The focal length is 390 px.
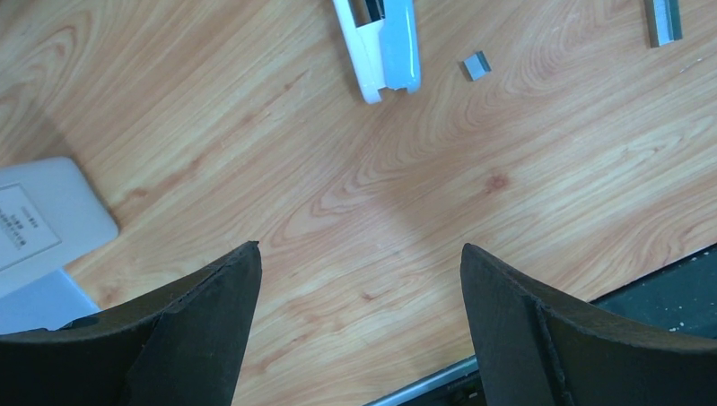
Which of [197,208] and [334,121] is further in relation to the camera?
[197,208]

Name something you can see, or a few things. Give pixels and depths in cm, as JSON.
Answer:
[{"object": "loose staple strip", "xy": [663, 17], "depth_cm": 21.9}]

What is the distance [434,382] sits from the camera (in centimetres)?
32.0

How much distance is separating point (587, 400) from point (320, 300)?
0.862ft

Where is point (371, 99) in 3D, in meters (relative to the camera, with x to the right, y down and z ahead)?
(0.008, -0.063, 0.239)

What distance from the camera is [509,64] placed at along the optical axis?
0.801 ft

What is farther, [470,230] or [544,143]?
[470,230]

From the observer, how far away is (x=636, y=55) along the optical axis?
232mm

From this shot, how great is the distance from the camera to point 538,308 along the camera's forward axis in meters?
0.085

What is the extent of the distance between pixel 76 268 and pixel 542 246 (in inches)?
15.16

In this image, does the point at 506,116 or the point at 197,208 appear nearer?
the point at 506,116

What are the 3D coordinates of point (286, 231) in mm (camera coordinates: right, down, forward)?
(-55, 22, 300)

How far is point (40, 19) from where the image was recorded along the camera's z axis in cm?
27.8

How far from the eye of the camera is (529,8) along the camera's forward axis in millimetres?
234

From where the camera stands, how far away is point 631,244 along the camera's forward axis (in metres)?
0.266

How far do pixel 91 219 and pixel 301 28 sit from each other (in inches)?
8.39

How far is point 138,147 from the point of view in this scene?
0.973 ft

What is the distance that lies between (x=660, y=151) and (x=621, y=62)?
2.50 inches
